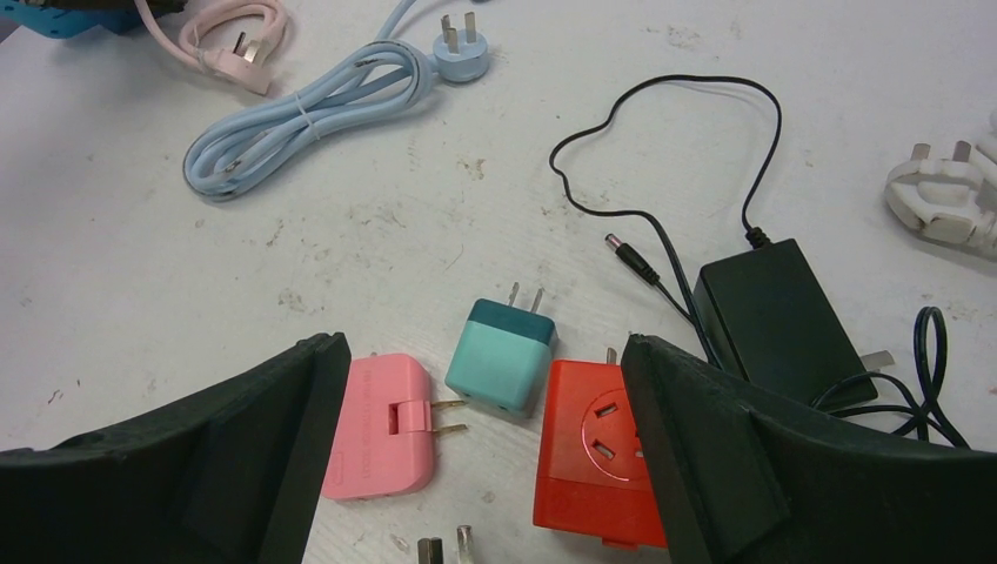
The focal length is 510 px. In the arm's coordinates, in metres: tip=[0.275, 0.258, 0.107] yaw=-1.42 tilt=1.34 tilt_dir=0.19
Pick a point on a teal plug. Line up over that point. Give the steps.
Teal plug: at (503, 353)
Going straight down, the gripper lands at: (524, 407)
Error right in the picture ~ -0.007 m
Error up in the picture ~ 0.024 m
Picture right, in the arm's axes = (cos(yaw), sin(yaw)) = (cos(-1.42), sin(-1.42)) = (0.150, -0.989)
Picture up, in the arm's axes = (-sin(yaw), cos(yaw)) = (0.989, 0.150)
Move = error right * picture right + error up * picture up = -0.007 * (0.150, -0.989) + 0.024 * (0.989, 0.150) = (0.023, 0.011) m
New position = tip + move = (0.275, 0.258) + (0.023, 0.011) = (0.298, 0.269) m
Length of the move = sqrt(0.023**2 + 0.011**2) = 0.025 m
Lined up to begin with (within 0.02 m)? 0.025 >= 0.02, so no
